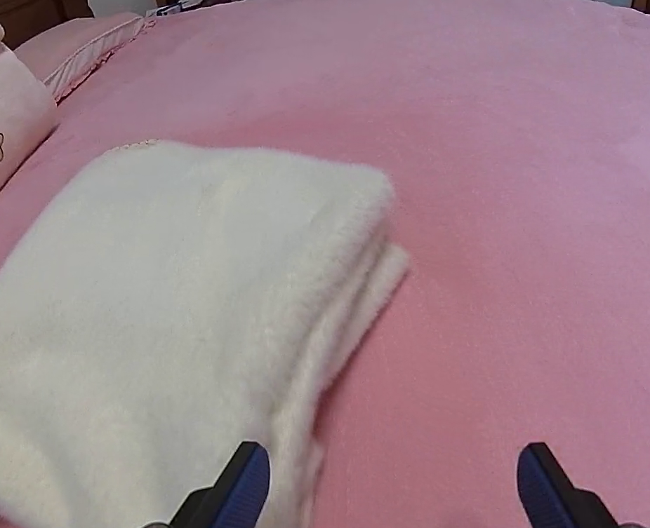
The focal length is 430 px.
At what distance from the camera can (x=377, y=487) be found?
182 mm

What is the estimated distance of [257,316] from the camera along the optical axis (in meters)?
0.20

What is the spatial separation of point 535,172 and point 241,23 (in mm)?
850

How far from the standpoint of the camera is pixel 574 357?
0.21 meters

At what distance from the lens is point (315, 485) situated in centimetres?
18.9

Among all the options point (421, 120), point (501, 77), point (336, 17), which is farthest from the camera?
point (336, 17)

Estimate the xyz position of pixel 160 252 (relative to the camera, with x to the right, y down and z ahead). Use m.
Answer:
(-0.100, -0.010, 0.249)

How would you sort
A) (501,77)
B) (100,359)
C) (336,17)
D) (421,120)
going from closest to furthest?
(100,359) < (421,120) < (501,77) < (336,17)

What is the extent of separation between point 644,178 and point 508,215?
15.7cm

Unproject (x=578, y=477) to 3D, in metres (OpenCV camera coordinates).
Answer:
(0.120, 0.100, 0.161)

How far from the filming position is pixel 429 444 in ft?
0.63

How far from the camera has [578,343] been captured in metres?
0.22

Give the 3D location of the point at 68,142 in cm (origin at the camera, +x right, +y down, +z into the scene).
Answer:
(-44.2, -22.2, 62.2)

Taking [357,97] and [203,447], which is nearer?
[203,447]

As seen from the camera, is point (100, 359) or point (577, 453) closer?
point (577, 453)

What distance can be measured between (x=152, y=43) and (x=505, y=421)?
1.19 metres

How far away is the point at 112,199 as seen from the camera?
0.988ft

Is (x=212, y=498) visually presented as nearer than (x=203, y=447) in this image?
Yes

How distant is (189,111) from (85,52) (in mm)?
719

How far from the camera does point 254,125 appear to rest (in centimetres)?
46.7

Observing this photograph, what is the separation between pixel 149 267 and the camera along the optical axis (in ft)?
0.80

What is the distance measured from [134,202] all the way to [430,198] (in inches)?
8.78

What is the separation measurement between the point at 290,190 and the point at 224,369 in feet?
0.40
